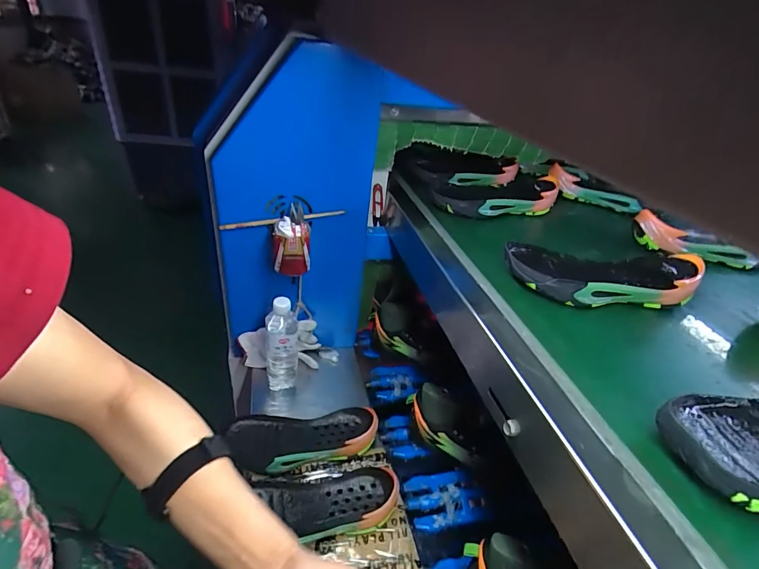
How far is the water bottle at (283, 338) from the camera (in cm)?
80.1
